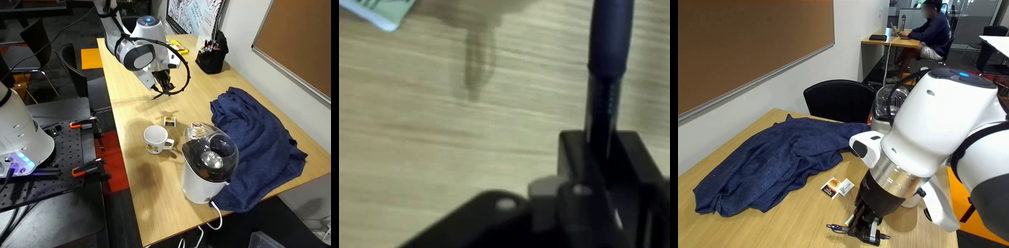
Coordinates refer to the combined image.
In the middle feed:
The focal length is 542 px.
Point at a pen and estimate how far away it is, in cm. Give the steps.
Location: (615, 2)
Opposite edges: (592, 7), (633, 11)
Size in pixels = √((633 − 592)² + (11 − 7)²) = 41 px
Physical size ≈ 1.1 cm
Depth = focal length × physical size ÷ size in pixels = 542 × 1.1 ÷ 41 = 14.5 cm
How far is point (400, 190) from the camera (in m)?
0.347
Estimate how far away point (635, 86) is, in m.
0.311
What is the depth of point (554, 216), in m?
0.125
